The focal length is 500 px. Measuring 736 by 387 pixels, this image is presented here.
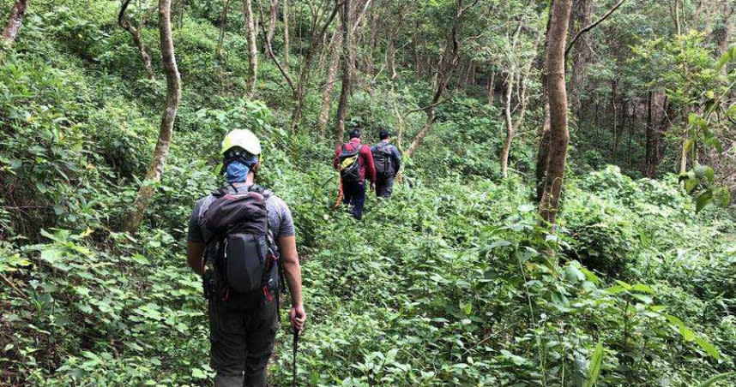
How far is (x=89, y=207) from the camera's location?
4719mm

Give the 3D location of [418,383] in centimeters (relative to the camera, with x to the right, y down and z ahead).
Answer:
(36, 138, 362)

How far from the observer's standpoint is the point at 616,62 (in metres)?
27.3

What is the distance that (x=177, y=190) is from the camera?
652 cm

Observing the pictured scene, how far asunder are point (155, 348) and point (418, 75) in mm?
25574

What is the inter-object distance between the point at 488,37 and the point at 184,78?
35.6 feet

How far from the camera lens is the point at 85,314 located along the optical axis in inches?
168

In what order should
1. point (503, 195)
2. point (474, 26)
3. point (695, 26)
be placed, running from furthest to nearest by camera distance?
point (695, 26)
point (474, 26)
point (503, 195)

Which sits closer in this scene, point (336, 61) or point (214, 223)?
point (214, 223)

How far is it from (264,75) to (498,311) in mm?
16636

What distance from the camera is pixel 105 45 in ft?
44.4

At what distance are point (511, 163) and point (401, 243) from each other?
14760 mm

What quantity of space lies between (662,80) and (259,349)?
24.1 m

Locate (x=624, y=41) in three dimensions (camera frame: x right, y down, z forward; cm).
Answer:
(1407, -837, 2736)

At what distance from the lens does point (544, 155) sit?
25.3 feet

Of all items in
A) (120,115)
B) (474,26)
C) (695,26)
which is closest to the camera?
(120,115)

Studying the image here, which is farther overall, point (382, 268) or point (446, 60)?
point (446, 60)

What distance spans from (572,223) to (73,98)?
846cm

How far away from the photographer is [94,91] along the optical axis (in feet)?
34.0

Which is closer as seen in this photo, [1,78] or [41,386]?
[41,386]

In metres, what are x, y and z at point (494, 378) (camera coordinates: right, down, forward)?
(0.95, 1.39, 3.73)

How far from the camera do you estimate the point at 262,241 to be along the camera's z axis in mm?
3281

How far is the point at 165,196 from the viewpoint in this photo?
652 centimetres
